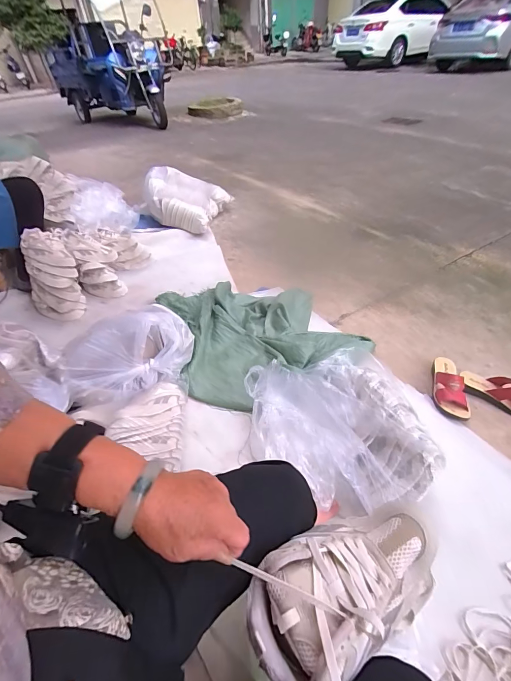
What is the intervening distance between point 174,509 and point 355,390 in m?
0.669

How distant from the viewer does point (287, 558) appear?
0.327 meters

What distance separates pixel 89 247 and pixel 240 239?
73.6 centimetres

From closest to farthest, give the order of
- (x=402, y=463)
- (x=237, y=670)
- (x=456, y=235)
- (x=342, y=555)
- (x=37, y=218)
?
1. (x=342, y=555)
2. (x=237, y=670)
3. (x=402, y=463)
4. (x=37, y=218)
5. (x=456, y=235)

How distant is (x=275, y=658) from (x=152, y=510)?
183 mm

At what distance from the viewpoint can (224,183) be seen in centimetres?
263.5

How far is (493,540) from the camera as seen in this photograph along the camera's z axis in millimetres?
724

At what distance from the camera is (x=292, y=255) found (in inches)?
61.69

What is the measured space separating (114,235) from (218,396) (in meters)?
1.007

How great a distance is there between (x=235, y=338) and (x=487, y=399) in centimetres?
80.9

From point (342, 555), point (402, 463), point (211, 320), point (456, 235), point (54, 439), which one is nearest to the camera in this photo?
point (54, 439)

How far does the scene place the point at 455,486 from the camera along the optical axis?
81.6 cm

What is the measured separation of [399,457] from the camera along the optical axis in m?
0.717

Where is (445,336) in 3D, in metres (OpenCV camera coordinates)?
(0.712, -0.016, 1.244)

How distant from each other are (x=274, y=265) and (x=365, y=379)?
2.647ft

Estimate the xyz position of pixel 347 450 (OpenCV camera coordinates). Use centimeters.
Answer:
(20.6, 24.8, 74.7)

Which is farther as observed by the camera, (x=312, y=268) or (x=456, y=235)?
(x=456, y=235)

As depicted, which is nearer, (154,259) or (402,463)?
(402,463)

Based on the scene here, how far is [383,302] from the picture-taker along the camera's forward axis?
1357mm

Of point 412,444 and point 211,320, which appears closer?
point 412,444

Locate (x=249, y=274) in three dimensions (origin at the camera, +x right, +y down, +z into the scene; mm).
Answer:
(-28, -300, 1518)

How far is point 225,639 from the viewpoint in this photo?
24.00 inches

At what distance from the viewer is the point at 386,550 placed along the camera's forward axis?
0.332 meters
